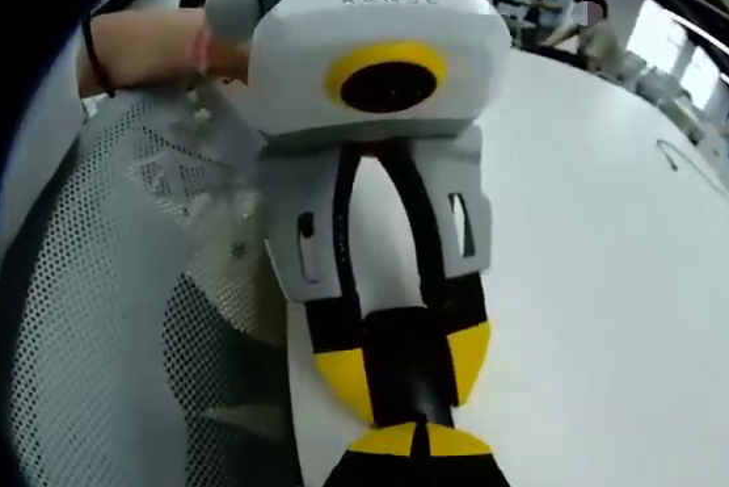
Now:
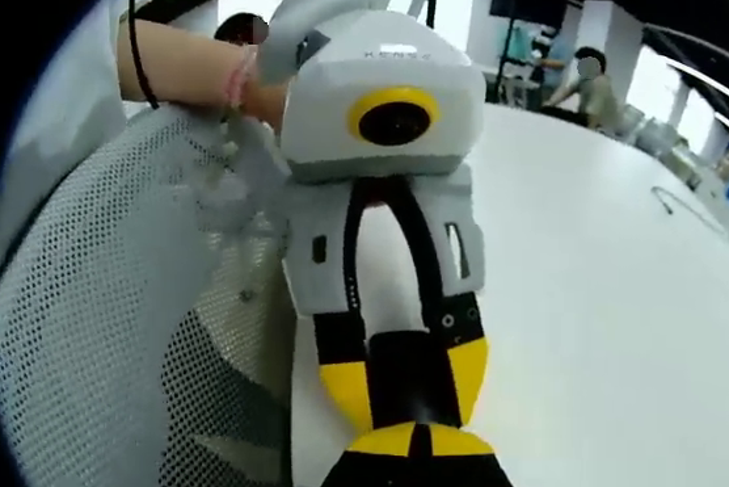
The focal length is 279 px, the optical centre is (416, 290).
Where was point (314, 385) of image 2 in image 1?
[310, 370]
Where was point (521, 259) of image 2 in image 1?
[522, 218]
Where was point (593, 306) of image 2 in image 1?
[595, 271]
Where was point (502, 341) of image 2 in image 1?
[503, 311]
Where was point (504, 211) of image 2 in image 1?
[503, 164]
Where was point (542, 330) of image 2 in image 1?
[543, 297]
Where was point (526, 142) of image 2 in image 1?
[524, 86]
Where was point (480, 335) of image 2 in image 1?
[483, 319]
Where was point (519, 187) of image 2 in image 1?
[519, 135]
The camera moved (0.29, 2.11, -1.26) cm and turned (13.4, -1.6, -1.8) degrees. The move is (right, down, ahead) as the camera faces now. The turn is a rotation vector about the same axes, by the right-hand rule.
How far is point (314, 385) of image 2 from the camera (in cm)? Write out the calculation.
Same point in image 1: (310, 370)
Lens distortion: too large to triangulate
Depth ≈ 14.5 cm
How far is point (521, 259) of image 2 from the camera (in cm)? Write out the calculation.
Same point in image 1: (522, 218)
Lens distortion: too large to triangulate
Depth ≈ 22.9 cm
